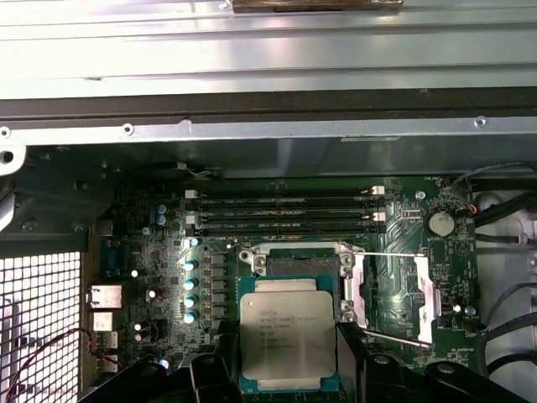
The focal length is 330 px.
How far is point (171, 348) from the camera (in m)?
0.27
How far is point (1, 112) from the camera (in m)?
0.13
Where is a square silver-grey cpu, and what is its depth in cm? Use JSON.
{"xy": [288, 327], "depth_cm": 14.7}
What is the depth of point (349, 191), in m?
0.27
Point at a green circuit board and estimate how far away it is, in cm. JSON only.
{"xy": [239, 216], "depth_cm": 27.5}
